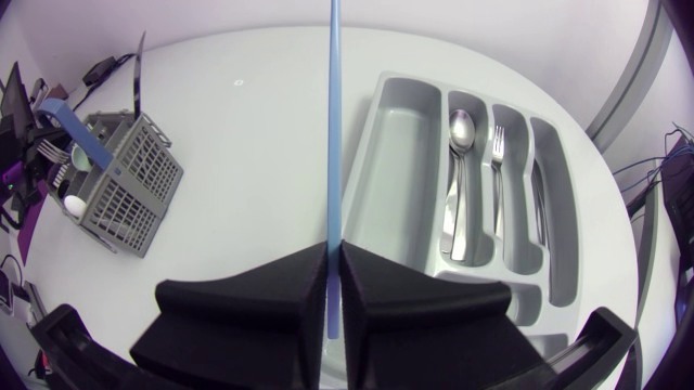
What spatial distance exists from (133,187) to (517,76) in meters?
0.72

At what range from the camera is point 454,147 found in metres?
0.29

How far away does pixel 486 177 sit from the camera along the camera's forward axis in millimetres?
253

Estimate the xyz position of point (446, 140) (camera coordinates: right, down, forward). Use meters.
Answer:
(0.118, -0.046, 0.245)

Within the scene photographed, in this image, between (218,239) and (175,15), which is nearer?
(218,239)

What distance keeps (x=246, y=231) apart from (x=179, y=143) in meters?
0.21

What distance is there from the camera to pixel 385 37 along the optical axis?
1.593 feet

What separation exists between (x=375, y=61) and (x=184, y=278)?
46.7 cm

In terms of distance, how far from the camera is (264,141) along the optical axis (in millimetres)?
329

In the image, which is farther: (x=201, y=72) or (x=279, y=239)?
(x=201, y=72)

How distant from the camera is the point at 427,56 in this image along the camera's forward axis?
436 mm

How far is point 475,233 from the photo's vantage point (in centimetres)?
23.9

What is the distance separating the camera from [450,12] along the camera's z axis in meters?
0.43

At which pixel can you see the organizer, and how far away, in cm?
[403,163], 29.6 cm

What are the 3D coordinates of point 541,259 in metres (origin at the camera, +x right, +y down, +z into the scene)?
(0.211, 0.079, 0.180)

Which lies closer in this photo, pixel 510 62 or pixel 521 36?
pixel 521 36

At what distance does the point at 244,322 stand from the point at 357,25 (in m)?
0.65

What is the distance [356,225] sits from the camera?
0.25m

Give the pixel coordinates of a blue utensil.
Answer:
(332, 129)
